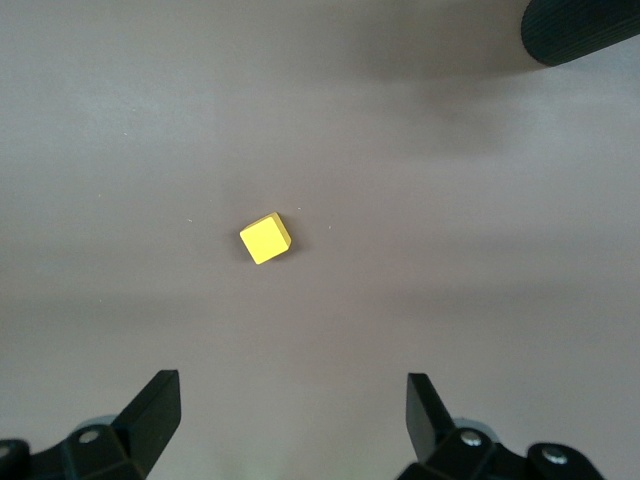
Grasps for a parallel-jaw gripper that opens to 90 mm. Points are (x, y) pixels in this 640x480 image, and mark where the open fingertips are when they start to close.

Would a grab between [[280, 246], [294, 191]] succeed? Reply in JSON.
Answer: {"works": false, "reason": "finger_hits_object"}

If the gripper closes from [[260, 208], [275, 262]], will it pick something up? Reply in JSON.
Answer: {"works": true}

